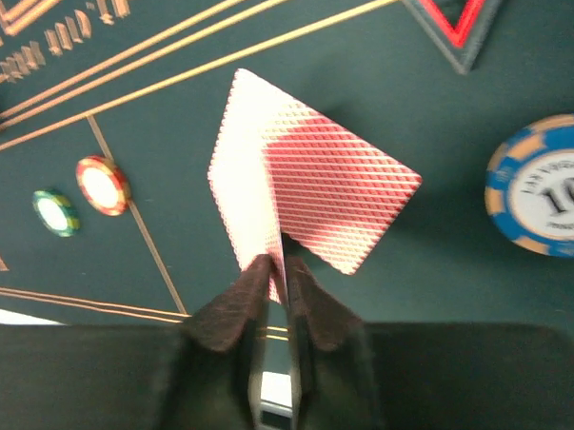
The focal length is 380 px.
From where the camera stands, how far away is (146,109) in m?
0.196

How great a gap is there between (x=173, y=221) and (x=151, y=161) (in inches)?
1.51

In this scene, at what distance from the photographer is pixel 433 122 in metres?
0.131

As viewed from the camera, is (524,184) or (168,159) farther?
(168,159)

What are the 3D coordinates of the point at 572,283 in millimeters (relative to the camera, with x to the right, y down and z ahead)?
(101, 24, 132)

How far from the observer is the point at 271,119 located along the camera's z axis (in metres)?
0.161

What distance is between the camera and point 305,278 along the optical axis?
0.115m

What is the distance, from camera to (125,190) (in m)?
0.232

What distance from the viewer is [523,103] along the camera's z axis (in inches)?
4.54

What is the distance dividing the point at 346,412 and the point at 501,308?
12.7cm

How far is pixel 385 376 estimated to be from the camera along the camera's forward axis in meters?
0.037

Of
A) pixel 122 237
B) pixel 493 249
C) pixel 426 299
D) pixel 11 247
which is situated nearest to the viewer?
pixel 493 249

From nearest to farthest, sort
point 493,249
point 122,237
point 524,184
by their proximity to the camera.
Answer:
1. point 524,184
2. point 493,249
3. point 122,237

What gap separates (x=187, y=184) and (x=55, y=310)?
301 millimetres

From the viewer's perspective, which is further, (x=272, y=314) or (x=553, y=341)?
(x=272, y=314)

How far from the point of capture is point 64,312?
1.281 ft

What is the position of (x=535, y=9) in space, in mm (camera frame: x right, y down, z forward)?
(69, -57, 104)

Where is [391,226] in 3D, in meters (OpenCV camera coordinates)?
(0.044, 0.005, 0.157)

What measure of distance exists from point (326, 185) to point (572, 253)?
0.089 m

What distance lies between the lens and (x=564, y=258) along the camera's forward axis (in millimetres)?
129

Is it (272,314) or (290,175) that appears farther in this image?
(272,314)

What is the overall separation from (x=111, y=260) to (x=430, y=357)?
0.296m

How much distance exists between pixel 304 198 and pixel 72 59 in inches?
6.01
